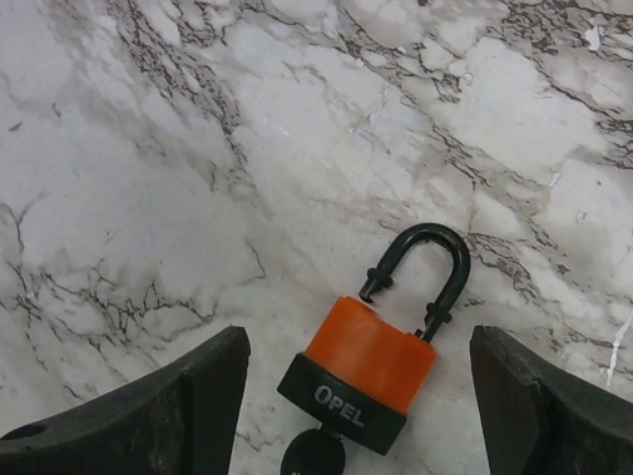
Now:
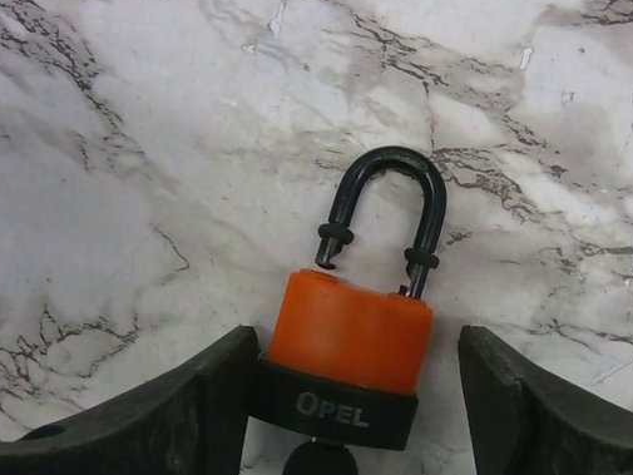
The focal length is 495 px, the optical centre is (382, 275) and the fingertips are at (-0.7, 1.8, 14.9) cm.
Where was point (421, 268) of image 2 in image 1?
[436, 320]
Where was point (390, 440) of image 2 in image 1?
[377, 444]
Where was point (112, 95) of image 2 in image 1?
[244, 141]
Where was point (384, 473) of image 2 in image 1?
out of view
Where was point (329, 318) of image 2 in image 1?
[357, 337]
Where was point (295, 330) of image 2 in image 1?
[330, 338]
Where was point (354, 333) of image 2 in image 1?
[372, 353]
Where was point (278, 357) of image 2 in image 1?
[312, 355]
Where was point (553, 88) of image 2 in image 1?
[571, 206]
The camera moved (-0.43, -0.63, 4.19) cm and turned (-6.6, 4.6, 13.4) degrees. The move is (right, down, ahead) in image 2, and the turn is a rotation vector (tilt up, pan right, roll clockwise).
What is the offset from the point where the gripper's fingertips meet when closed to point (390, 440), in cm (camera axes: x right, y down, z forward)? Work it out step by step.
Match in image 1: (377, 444)
Lens distortion: small
Corrected for the turn = (377, 444) rotated by (6.6, -4.6, -13.4) degrees = (370, 384)
Shift in y = 384 - 440 = -56 px
Pixels from centre = 384 - 275 = 109 px
Depth = (focal length * move down - pixels from centre * move ahead) / shift = (495 * (-0.63) - 109 * 4.19) / (-56) = (-311.85 - 456.71) / (-56) = -768.56 / (-56) = 13.7 cm
Right of the camera = (x - centre x) * depth / focal length = (390 - 382) * 13.7 / 495 = 0.2 cm
Down from the camera = (y - centre y) * depth / focal length = (440 - 275) * 13.7 / 495 = 4.6 cm
Offset = (right, down, depth) - fingertips = (0.2, 4.6, 13.7) - (-0.7, 1.8, 14.9) = (0.9, 2.8, -1.2) cm
Between the fingers? maybe
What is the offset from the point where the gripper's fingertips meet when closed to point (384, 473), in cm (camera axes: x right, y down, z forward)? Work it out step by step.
Match in image 1: out of view, so can't triangulate
Estimated depth ≈ 15.8 cm
Right of the camera = (x - centre x) * depth / focal length = (384 - 382) * 15.8 / 495 = 0.1 cm
Down from the camera = (y - centre y) * depth / focal length = (473 - 275) * 15.8 / 495 = 6.3 cm
Offset = (right, down, depth) - fingertips = (0.1, 6.3, 15.8) - (-0.7, 1.8, 14.9) = (0.8, 4.5, 0.9) cm
Between the fingers? no
